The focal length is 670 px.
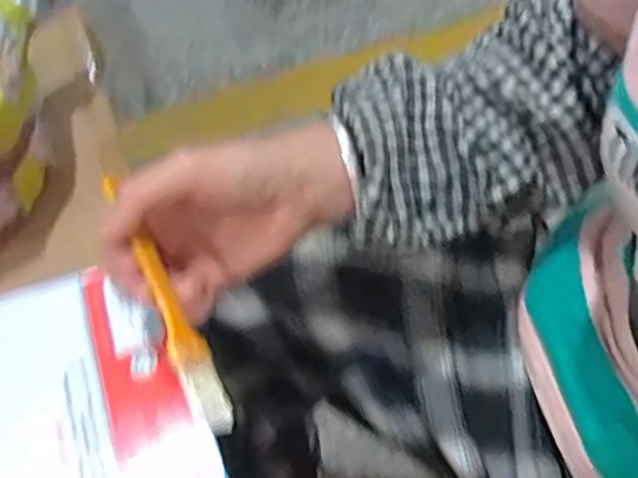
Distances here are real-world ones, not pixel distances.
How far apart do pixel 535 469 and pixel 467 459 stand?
0.239 ft

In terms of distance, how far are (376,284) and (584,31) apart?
0.691 feet

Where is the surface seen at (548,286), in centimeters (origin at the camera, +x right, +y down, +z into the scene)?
(14.1, 2.9, 41.4)

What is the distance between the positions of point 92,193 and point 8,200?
0.06 metres

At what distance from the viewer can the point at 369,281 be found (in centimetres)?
47.2

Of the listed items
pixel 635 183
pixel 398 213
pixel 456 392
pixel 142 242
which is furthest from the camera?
pixel 456 392

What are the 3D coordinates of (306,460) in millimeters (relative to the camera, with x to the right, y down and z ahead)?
(-13, 229, 693)

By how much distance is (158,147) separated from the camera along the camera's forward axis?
1.53 m

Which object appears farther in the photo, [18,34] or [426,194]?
[18,34]

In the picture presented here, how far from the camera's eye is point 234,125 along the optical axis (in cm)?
174.2

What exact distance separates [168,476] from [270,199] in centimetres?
16.2

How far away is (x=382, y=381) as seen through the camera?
462mm

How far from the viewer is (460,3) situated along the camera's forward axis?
1828 mm

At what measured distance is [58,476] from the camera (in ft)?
1.19

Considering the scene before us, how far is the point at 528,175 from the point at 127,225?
210 mm

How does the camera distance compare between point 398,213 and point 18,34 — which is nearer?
point 398,213

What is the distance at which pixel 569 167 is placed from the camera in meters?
0.37

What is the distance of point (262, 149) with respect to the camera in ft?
1.13

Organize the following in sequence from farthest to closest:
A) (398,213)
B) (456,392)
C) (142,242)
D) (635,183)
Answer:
1. (456,392)
2. (398,213)
3. (142,242)
4. (635,183)

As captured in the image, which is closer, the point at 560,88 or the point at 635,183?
the point at 635,183

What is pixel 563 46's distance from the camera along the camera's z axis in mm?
356

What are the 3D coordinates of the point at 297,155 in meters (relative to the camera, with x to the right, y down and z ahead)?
(-0.011, -0.045, 0.352)

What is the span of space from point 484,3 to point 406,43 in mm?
305
